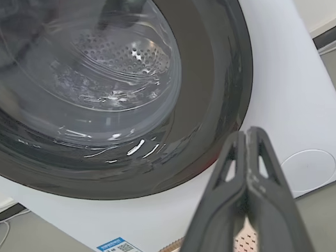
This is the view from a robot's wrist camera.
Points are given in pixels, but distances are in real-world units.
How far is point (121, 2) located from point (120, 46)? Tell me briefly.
~7.1cm
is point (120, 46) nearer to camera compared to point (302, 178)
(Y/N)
Y
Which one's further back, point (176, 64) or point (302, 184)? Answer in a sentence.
Point (302, 184) is more distant.
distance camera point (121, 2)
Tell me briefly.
43.9cm.
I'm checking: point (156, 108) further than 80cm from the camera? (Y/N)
N
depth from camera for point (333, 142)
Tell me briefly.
Estimated at 52.0cm.
